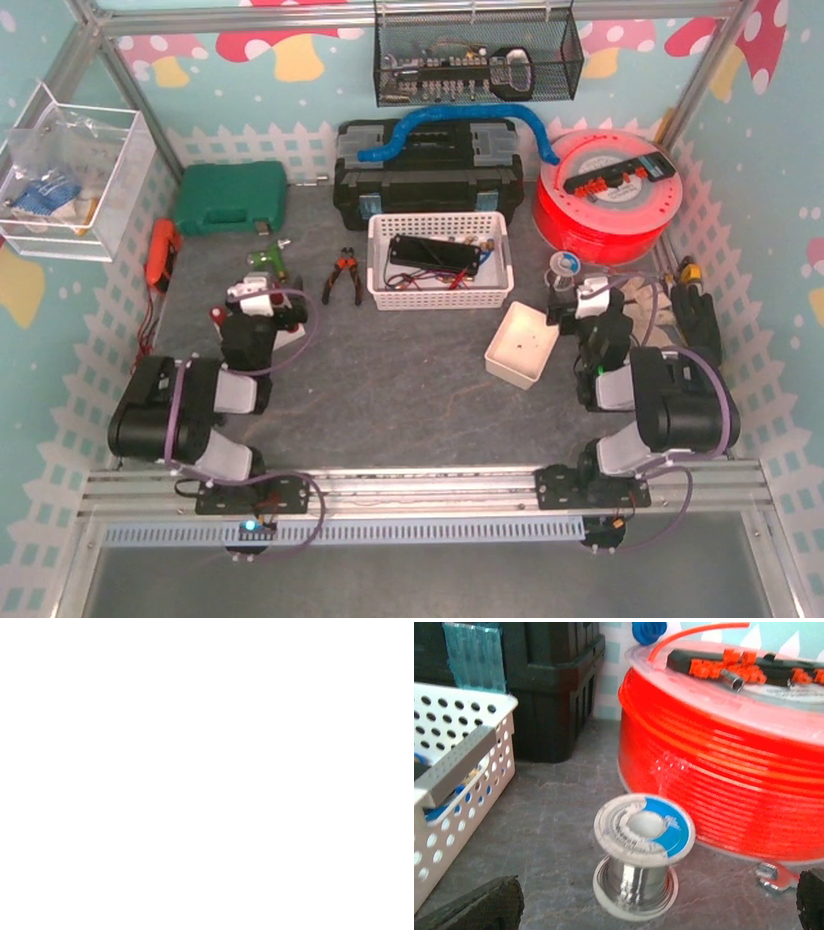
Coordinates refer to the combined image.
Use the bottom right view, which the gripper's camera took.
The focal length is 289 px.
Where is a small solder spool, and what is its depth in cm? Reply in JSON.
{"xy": [642, 860], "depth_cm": 15.8}
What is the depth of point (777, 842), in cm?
23.7
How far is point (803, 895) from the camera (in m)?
0.093
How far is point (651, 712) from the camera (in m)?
0.237
